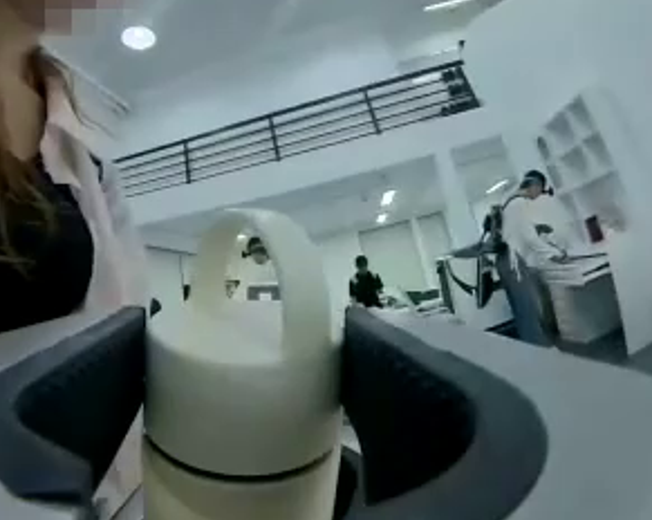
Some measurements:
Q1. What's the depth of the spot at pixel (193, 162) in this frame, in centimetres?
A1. 497.2 cm

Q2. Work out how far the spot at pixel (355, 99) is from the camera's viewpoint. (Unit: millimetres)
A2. 4771 mm

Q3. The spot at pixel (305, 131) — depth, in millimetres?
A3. 4823 mm

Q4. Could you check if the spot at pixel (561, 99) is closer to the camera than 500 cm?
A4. Yes

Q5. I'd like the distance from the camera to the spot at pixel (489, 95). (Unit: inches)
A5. 152.7 in

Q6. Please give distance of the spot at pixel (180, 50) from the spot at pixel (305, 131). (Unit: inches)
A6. 112.7 in

